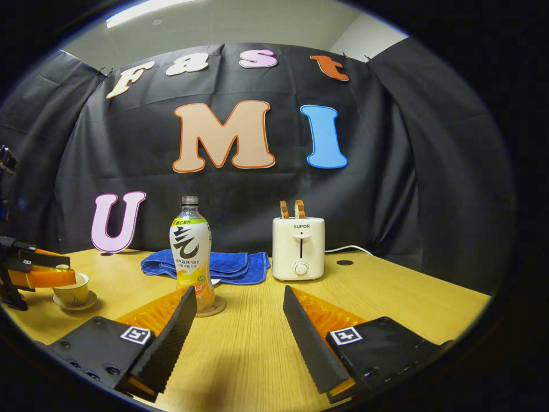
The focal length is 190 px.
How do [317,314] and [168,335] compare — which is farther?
[317,314]

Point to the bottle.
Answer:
[190, 257]

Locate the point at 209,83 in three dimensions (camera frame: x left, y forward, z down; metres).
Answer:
(0.249, 0.583, -0.604)

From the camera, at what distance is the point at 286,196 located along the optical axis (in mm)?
676

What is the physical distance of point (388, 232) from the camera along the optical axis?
673 mm

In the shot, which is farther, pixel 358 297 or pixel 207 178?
pixel 207 178

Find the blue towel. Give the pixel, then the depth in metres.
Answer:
[227,266], 0.476 metres

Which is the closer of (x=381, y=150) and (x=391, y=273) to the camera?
(x=391, y=273)

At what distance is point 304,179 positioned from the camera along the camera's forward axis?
0.680 metres

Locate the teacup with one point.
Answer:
[73,292]

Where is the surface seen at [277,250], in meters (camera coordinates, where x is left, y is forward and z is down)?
(-0.010, 0.435, 0.122)

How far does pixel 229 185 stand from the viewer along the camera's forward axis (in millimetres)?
632

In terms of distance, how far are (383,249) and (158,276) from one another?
848mm

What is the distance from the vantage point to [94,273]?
0.304 meters

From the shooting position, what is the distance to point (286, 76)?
25.75 inches

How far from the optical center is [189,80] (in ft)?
1.835

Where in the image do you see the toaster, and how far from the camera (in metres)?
(298, 247), 0.426 metres

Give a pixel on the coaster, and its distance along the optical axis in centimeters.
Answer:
[212,309], 26.4 centimeters

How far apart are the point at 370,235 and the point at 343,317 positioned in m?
0.698

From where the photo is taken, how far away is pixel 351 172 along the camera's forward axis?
667 mm

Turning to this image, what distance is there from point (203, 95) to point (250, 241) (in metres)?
0.693

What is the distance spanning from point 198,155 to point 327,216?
53.9 centimetres
